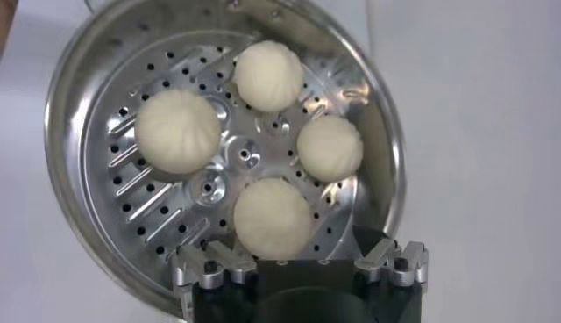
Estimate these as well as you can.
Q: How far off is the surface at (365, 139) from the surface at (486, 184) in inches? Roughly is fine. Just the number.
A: 8
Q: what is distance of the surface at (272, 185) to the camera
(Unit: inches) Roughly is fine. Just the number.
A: 11
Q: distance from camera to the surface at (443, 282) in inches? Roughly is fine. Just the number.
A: 16
